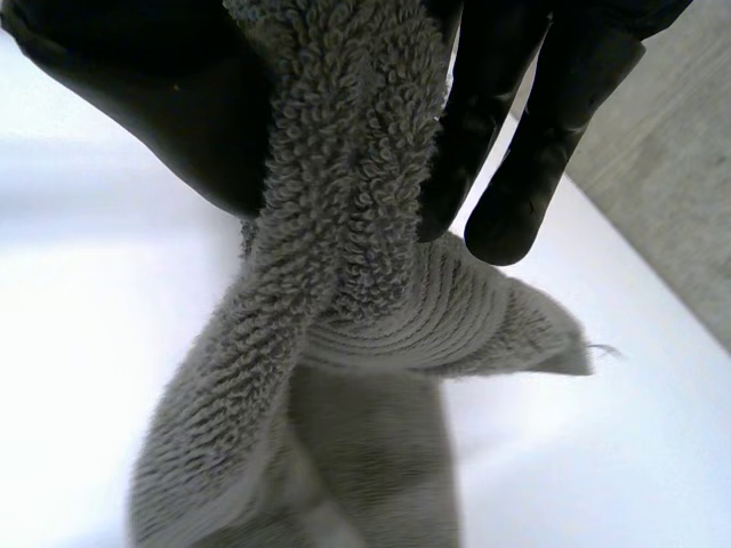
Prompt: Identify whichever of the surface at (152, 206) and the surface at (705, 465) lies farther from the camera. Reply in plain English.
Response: Out of the surface at (152, 206) and the surface at (705, 465), the one further from the camera is the surface at (705, 465).

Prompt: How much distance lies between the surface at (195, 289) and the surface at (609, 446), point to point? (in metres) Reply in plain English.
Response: The distance from the surface at (195, 289) to the surface at (609, 446) is 0.358 meters.

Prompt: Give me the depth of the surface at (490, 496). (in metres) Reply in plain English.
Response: Along the camera's viewing axis, the surface at (490, 496) is 0.305 meters out.

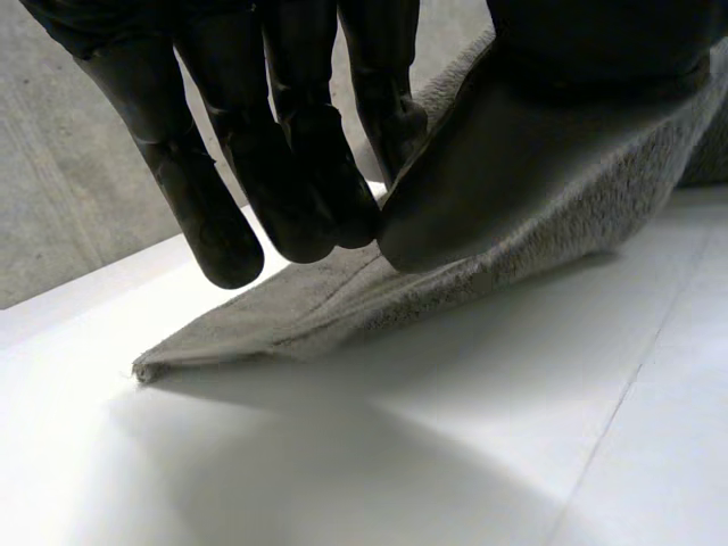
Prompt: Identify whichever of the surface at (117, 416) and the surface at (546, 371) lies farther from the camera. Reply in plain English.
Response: Out of the surface at (117, 416) and the surface at (546, 371), the one further from the camera is the surface at (117, 416).

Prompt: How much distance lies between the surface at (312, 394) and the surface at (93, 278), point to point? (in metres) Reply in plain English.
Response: The distance from the surface at (312, 394) to the surface at (93, 278) is 0.404 meters.

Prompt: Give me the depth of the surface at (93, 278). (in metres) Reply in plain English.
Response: Along the camera's viewing axis, the surface at (93, 278) is 0.481 meters out.

